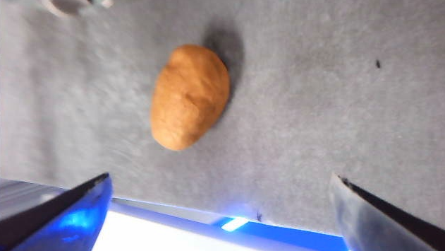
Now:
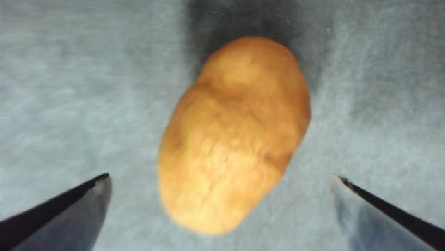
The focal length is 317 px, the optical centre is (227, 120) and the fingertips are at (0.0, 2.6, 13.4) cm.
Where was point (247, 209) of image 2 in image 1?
[184, 129]
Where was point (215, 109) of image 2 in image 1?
[166, 74]
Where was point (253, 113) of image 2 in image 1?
[180, 74]
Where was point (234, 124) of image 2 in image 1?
[172, 79]
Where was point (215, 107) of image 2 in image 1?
[166, 73]
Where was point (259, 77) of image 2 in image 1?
[183, 58]
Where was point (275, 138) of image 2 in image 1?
[190, 86]
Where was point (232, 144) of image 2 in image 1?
[170, 88]
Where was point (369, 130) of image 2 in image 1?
[268, 99]
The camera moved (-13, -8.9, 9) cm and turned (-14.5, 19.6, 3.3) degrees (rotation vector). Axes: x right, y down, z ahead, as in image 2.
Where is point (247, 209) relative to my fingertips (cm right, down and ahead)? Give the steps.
In image 1: (184, 129)
Lens distortion: small
With the camera's turn undone = (184, 129) rotated by (14.5, -19.6, -3.3) degrees = (58, 49)
Disparity in x = 58 - 247 = -189 px
Pixels from centre = 58 - 227 = -169 px
Depth = (focal length * move right - pixels from centre * move ahead) / disparity = (317 * (-13) - (-169) * 9) / (-189) = (-4121 - (-1521)) / (-189) = -2600 / (-189) = 13.8 cm
Right of the camera = (x - centre x) * depth / focal length = (247 - 227) * 13.8 / 317 = 0.9 cm
Down from the camera = (y - centre y) * depth / focal length = (209 - 120) * 13.8 / 317 = 3.9 cm
From the fingertips = (right, down, depth) - fingertips = (0.9, 3.9, 13.8) - (0.0, 2.6, 13.4) = (0.9, 1.3, 0.4) cm
Would the fingertips close on that exact spot? maybe
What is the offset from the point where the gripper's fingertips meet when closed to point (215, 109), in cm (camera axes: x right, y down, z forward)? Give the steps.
In image 1: (166, 74)
Lens distortion: small
With the camera's turn undone = (166, 74) rotated by (14.5, -19.6, -3.3) degrees = (23, -19)
Disparity in x = 23 - 215 = -192 px
Pixels from centre = 23 - 227 = -204 px
Depth = (focal length * move right - pixels from centre * move ahead) / disparity = (317 * (-13) - (-204) * 9) / (-192) = (-4121 - (-1836)) / (-192) = -2285 / (-192) = 11.9 cm
Right of the camera = (x - centre x) * depth / focal length = (215 - 227) * 11.9 / 317 = -0.5 cm
Down from the camera = (y - centre y) * depth / focal length = (109 - 120) * 11.9 / 317 = -0.4 cm
From the fingertips = (right, down, depth) - fingertips = (-0.5, -0.4, 11.9) - (0.0, 2.6, 13.4) = (-0.5, -3.0, -1.5) cm
Would the fingertips close on that exact spot? no
